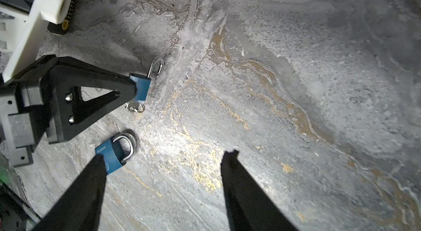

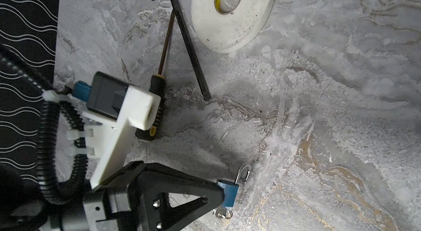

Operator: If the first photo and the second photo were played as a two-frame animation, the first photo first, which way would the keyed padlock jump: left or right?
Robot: right
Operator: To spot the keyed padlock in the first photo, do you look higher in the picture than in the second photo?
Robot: yes
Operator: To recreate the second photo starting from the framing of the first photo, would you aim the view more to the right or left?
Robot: left
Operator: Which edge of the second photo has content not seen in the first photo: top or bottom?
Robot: top
